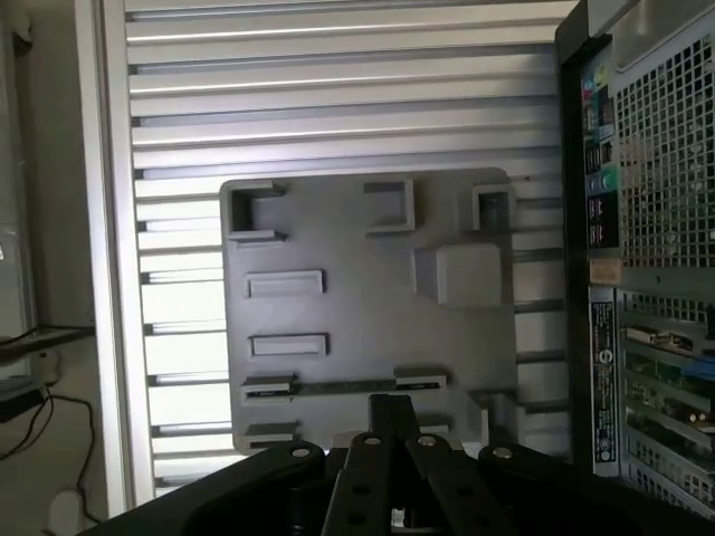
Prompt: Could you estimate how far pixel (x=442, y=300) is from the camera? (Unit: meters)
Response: I'd say 0.194 m.

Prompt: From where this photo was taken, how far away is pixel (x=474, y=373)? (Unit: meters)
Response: Looks like 0.332 m.

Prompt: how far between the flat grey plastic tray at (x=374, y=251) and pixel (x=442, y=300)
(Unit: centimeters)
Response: 13.9 cm

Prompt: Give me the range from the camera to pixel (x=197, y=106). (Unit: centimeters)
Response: The depth is 33.7 cm.

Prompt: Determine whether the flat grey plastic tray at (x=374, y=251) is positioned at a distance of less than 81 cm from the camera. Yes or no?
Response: Yes

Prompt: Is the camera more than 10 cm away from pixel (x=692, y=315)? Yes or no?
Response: Yes

